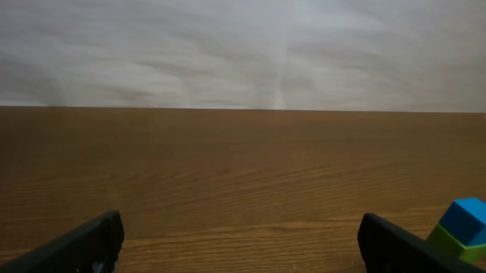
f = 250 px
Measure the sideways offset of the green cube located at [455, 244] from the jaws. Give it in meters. Right 0.188 meters
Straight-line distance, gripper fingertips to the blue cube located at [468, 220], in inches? 9.4 inches
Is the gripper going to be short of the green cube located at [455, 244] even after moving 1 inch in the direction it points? Yes
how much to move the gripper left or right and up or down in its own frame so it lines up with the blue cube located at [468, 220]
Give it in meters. Right 0.197 meters, then down 0.087 meters
